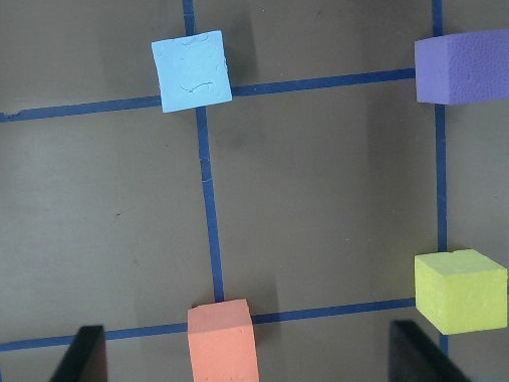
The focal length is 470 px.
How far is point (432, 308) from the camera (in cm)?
45.7
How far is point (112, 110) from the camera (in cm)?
45.6
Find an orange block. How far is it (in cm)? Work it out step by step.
Position in the image: (221, 344)
Opposite edges: (188, 349), (254, 340)
Apparent size = √((254 − 188)² + (349 − 340)²) = 67 px
True size ≈ 6.1 cm
Distance = focal length × true size ÷ apparent size = 470 × 6.1 ÷ 67 = 42.8 cm
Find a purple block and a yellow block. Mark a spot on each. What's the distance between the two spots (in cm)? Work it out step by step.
Purple block: pixel (466, 68), depth ≈ 39.4 cm
Yellow block: pixel (460, 292), depth ≈ 43.1 cm
Difference in the image plane ≈ 19.9 cm
Depth difference = 43.1 − 39.4 = 3.7 cm
Straight-line distance = √(difference in the image plane² + depth difference²) = √(19.9² + 3.7²) = 20.2 cm
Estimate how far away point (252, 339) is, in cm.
43.3
